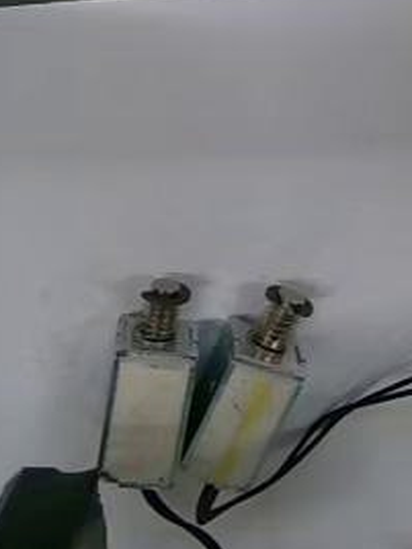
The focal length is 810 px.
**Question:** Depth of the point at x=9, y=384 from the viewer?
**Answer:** Approximately 122 mm

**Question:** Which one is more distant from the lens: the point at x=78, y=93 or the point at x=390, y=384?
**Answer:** The point at x=390, y=384

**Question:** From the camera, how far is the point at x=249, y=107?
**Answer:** Approximately 104 mm

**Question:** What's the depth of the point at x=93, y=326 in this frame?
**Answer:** Approximately 118 mm

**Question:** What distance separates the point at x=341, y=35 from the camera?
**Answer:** Approximately 100 mm

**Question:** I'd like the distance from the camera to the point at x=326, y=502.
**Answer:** Approximately 135 mm

